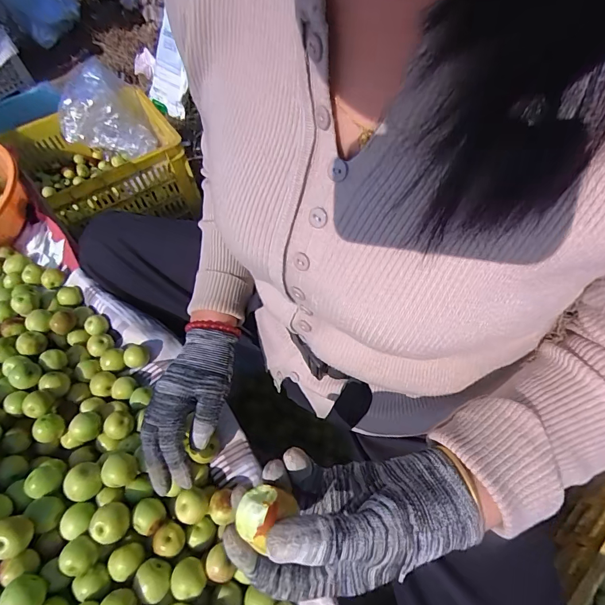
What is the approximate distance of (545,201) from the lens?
14.0cm

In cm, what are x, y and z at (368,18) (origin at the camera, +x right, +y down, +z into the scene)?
(2.7, -11.5, 15.2)

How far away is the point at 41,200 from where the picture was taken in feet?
2.31

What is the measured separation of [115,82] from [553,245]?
1.33 m

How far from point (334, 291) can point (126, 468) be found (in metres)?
0.32

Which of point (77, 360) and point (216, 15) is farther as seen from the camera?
point (77, 360)

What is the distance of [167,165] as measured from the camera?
1009mm

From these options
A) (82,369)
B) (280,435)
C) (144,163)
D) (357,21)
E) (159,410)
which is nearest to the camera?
(357,21)

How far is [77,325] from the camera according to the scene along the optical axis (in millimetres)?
550

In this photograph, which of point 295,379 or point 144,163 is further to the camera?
point 144,163

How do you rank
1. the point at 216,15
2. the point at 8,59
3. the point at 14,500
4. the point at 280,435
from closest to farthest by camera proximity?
the point at 216,15, the point at 14,500, the point at 280,435, the point at 8,59

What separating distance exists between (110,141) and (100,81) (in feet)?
0.52

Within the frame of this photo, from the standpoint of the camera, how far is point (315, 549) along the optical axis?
18.9 centimetres

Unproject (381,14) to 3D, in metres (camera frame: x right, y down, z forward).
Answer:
(0.031, -0.113, 0.148)

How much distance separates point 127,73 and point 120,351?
1844mm

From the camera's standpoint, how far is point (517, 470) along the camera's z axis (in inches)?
8.97

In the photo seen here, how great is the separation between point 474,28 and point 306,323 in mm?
207

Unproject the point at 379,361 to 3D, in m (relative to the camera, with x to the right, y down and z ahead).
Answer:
(0.059, 0.046, 0.291)

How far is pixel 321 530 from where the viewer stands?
0.19 metres

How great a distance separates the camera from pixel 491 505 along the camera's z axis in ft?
0.73

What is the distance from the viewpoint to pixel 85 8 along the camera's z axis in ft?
6.91

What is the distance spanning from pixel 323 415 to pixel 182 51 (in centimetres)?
35.6
